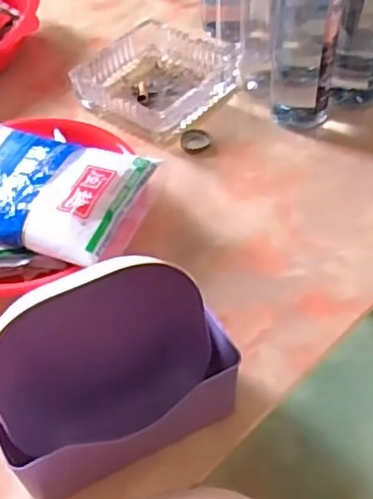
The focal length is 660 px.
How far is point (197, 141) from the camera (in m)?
0.590
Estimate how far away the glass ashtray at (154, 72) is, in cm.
63.9
